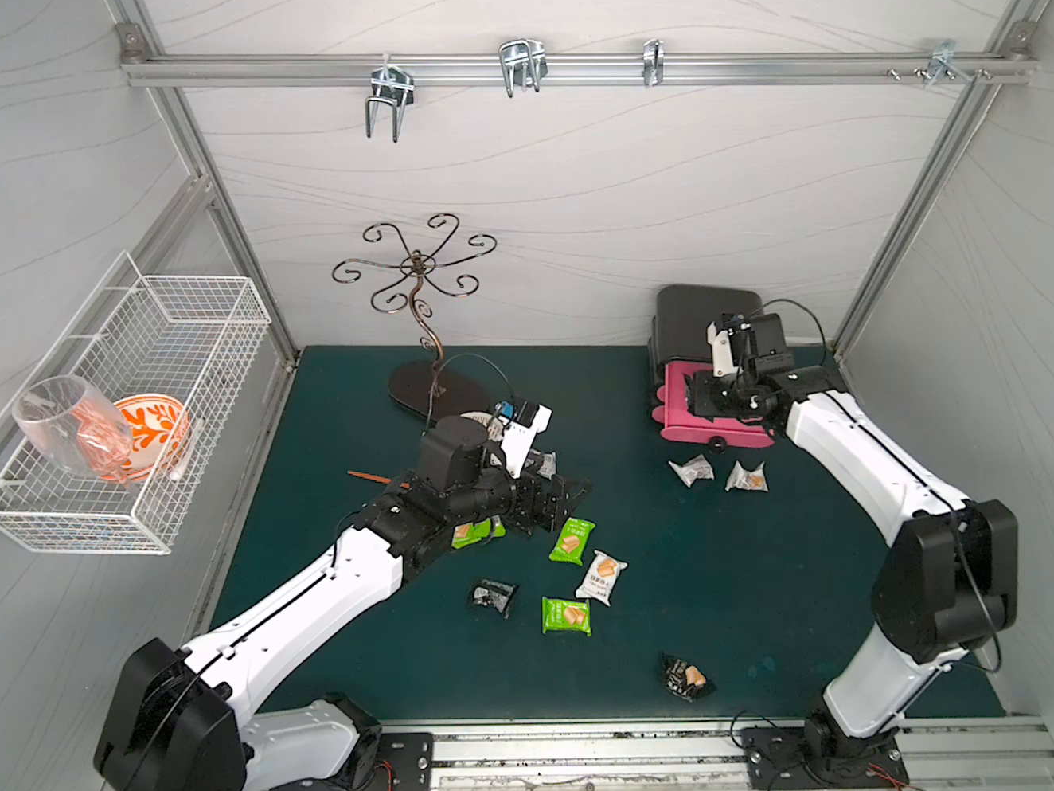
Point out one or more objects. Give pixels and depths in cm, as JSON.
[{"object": "white cookie packet", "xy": [754, 479], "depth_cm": 100.7}, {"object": "white cookie packet", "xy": [599, 581], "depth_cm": 89.9}, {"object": "white cookie packet near drawer", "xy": [699, 467], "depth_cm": 102.0}, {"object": "metal scroll jewelry stand", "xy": [435, 386], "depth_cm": 114.5}, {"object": "horizontal aluminium rail", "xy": [135, 67], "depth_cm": 78.4}, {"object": "orange patterned bowl", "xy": [158, 426], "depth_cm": 68.8}]
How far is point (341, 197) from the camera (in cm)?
101.5
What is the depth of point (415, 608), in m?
0.881
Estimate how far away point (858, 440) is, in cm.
56.7
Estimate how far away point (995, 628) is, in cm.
49.4
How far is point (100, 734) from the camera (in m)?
0.427
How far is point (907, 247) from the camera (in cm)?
105.9
